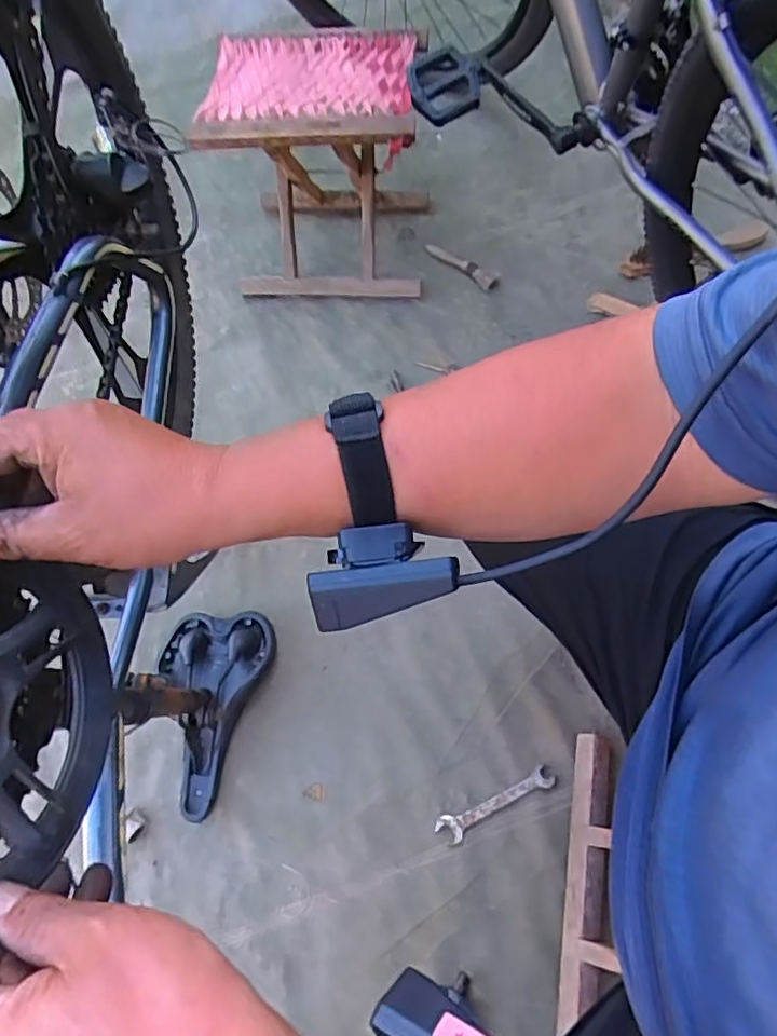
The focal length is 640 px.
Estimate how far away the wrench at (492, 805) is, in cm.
75.6
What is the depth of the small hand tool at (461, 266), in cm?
111.9
